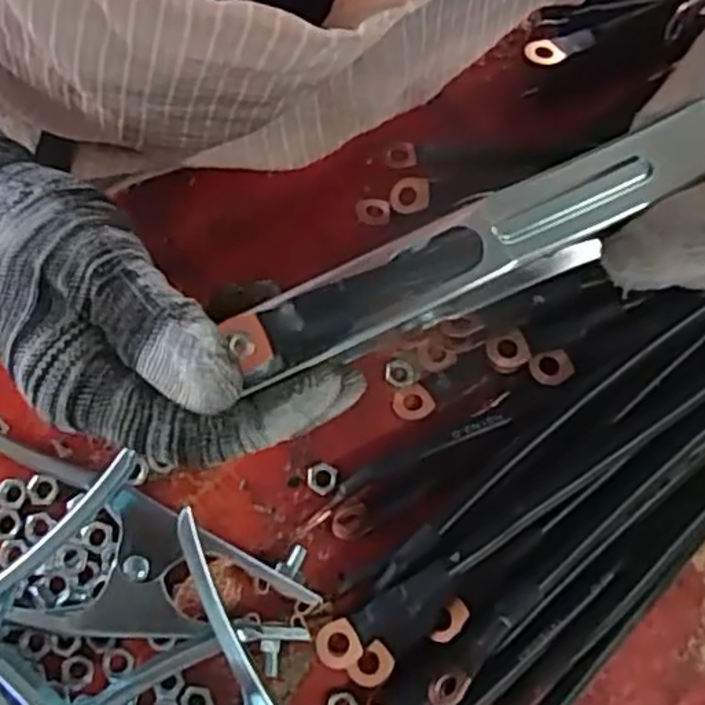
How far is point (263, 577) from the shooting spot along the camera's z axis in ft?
1.036

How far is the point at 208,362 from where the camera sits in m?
0.204

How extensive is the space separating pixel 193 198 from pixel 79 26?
165 mm

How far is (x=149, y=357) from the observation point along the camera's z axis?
0.206m

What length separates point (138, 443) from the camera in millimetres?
222

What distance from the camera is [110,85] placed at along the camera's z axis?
9.08 inches

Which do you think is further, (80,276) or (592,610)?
(592,610)

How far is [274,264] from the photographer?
370mm

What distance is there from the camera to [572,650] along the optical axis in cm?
32.4

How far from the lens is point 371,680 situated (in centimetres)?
31.3

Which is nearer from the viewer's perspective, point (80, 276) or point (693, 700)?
point (80, 276)

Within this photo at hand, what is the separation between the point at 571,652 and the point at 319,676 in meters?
0.095

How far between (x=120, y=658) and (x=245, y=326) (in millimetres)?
174

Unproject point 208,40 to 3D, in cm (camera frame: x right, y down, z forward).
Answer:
(-3.8, -8.1, 20.4)

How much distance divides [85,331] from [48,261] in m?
0.022

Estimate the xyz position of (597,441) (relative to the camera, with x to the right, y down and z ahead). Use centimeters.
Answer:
(9.0, 3.3, 32.7)

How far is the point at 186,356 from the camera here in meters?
0.203

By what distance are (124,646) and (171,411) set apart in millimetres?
145

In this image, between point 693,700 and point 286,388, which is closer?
point 286,388

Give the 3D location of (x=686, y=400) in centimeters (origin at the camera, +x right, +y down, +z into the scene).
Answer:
(12.4, 1.7, 33.0)
